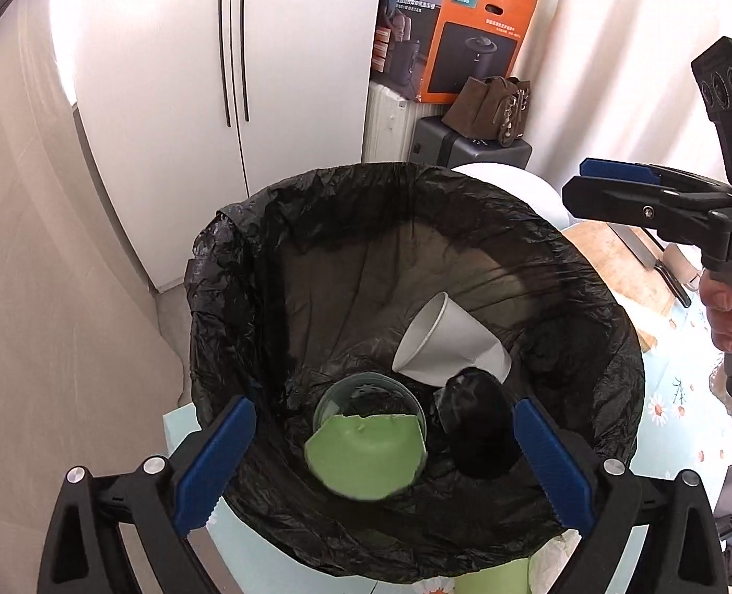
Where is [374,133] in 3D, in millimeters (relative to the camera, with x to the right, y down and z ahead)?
(26, -651, 1167)

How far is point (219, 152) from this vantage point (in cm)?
93.3

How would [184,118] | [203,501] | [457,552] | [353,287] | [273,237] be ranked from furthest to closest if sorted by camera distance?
[184,118]
[353,287]
[273,237]
[457,552]
[203,501]

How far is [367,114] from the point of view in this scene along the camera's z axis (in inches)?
44.96

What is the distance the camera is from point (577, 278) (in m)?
0.182

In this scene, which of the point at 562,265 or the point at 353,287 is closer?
the point at 562,265

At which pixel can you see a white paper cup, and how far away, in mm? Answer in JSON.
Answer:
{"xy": [451, 339], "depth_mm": 261}

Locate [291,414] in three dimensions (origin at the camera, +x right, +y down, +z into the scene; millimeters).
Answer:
(-67, 103, 266)

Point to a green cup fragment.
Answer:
(368,453)

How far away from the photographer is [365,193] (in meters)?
0.217

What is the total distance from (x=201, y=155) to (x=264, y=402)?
102.8 cm

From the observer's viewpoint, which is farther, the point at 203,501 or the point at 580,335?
the point at 580,335

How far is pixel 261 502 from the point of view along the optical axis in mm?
87

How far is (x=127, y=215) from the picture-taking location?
2.850 feet

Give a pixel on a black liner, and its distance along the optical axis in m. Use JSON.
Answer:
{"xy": [384, 178], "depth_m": 0.214}

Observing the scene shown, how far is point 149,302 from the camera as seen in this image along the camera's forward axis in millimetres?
1066

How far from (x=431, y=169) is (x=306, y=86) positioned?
972mm

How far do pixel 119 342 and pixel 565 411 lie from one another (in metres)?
0.821

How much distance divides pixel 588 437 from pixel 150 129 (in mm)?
1146

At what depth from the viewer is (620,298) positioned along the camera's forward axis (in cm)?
39.6

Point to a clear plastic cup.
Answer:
(368, 397)
